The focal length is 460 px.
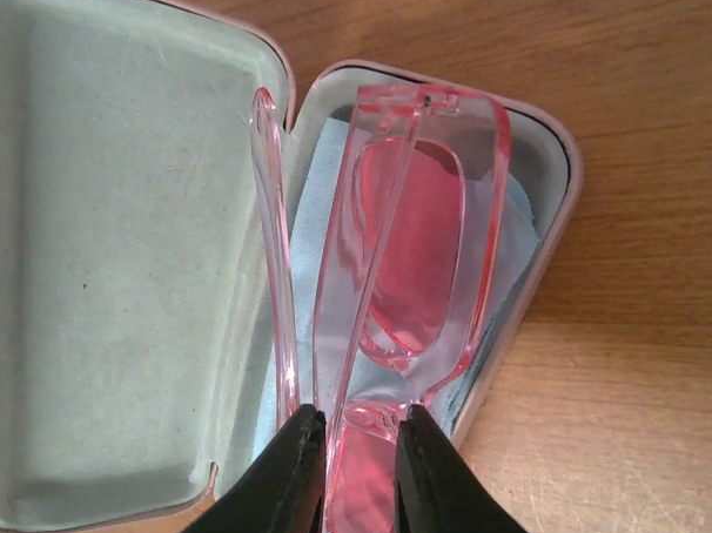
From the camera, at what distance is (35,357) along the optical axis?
130 mm

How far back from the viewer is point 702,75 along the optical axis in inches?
3.35

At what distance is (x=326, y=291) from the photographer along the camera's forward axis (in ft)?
0.396

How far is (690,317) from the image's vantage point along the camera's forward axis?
9.3 centimetres

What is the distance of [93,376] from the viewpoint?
140 mm

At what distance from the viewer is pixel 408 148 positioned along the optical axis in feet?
0.328

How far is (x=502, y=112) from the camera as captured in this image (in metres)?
0.092

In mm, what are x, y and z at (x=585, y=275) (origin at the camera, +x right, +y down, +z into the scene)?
(51, 2, 102)

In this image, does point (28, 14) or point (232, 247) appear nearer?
point (28, 14)

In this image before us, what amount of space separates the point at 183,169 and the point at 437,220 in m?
0.071

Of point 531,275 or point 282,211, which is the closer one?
point 531,275

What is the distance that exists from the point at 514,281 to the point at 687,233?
35mm

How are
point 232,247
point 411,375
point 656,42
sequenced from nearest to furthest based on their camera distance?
1. point 656,42
2. point 411,375
3. point 232,247

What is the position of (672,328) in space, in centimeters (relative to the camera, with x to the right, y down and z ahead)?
(6.6, 1.3, 9.5)

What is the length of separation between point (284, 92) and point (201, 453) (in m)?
0.131

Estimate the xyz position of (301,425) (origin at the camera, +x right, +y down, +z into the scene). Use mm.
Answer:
(-10, 28, 81)

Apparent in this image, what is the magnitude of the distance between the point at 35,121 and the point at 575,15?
0.401 feet

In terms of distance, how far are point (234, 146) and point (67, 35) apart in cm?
4.4

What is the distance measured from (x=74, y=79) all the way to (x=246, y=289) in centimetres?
6.9

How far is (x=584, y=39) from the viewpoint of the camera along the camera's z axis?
0.094 metres

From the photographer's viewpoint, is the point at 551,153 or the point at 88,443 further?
the point at 88,443

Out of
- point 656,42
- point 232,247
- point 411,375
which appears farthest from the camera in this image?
point 232,247

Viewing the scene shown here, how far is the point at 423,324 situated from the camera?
11.1 centimetres
